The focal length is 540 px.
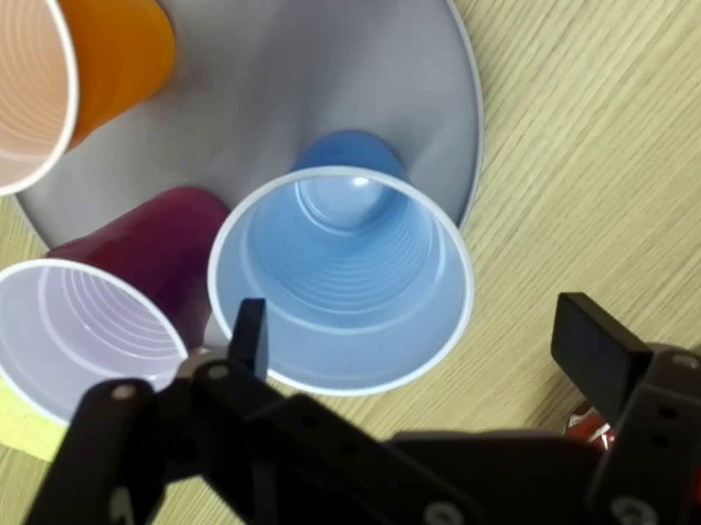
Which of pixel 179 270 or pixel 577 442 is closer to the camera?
pixel 577 442

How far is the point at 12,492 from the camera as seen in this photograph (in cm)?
44.5

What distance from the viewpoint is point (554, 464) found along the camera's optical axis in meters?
0.094

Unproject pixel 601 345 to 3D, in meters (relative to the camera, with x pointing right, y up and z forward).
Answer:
(0.063, -0.021, 0.141)

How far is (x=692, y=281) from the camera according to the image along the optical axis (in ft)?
1.001

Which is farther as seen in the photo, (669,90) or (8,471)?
(8,471)

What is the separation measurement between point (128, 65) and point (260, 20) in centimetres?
8.0

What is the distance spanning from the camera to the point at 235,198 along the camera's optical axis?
0.999 ft

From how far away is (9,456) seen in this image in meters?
0.423

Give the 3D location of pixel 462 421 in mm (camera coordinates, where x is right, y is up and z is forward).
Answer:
(74, -106, 363)

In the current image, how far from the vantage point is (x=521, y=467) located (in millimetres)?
92

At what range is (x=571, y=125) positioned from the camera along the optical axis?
0.276 m

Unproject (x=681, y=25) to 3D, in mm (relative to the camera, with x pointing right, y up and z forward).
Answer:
(149, 107, 255)

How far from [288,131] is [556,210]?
150 mm

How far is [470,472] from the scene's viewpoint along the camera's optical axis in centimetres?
9.1

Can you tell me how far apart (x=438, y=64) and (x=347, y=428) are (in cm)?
21.7

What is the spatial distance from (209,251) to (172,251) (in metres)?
0.030

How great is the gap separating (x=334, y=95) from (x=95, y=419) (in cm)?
21.7

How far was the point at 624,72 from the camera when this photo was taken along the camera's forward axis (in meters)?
0.265

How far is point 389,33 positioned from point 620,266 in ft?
0.580

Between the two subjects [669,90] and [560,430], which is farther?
[560,430]

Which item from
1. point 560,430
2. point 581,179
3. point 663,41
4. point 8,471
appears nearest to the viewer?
point 663,41

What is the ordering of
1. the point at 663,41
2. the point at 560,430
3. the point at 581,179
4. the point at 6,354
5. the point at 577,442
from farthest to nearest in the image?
the point at 560,430
the point at 581,179
the point at 663,41
the point at 6,354
the point at 577,442
